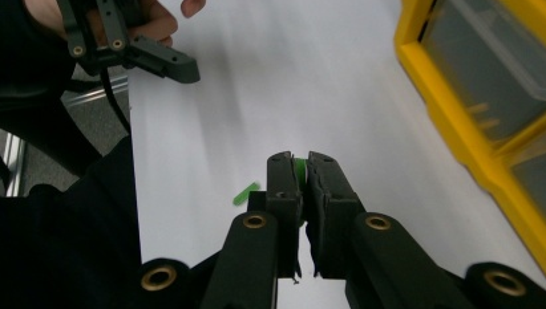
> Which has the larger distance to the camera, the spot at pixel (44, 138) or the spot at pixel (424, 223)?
spot at pixel (44, 138)
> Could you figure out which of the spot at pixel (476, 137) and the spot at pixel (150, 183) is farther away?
spot at pixel (150, 183)
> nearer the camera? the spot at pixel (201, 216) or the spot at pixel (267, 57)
spot at pixel (201, 216)
